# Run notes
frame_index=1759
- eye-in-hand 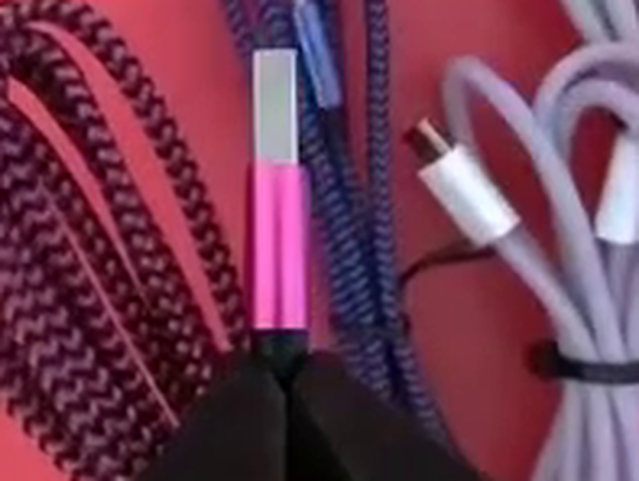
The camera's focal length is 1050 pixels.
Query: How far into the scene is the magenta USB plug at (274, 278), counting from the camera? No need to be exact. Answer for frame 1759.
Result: About 12 centimetres.
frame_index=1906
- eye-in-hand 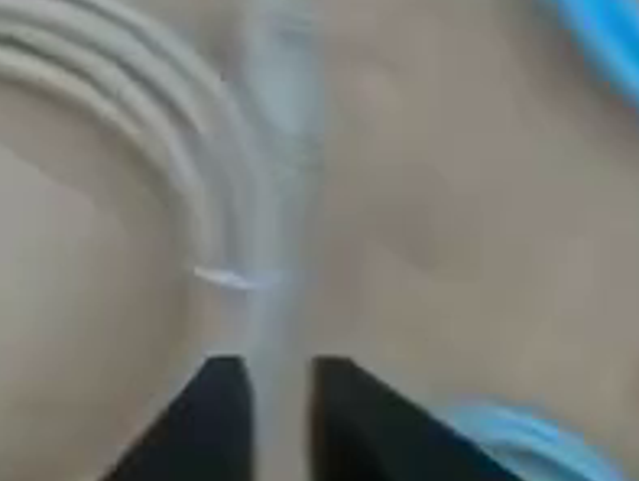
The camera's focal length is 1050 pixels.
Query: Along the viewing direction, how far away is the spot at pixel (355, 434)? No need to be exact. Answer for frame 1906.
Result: About 9 centimetres.
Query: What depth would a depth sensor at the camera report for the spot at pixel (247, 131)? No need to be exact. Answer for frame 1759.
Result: About 19 centimetres.
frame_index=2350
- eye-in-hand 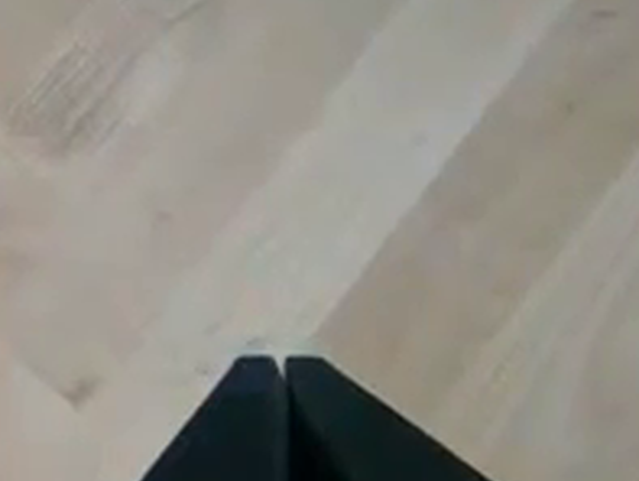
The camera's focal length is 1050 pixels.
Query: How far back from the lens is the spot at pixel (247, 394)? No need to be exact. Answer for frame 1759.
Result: About 9 centimetres.
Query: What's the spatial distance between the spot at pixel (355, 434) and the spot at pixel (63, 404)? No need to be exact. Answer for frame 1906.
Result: About 16 centimetres.
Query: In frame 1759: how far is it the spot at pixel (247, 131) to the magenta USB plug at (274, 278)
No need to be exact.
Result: About 8 centimetres.
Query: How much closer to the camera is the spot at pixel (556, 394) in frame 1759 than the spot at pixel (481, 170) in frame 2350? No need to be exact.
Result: 17 centimetres.
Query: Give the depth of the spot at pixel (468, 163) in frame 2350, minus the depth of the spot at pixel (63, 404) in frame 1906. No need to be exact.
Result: 14 centimetres.
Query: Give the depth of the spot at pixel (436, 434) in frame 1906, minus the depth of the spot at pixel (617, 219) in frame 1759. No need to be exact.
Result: -10 centimetres.
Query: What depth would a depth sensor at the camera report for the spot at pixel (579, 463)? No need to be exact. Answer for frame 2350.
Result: About 36 centimetres.
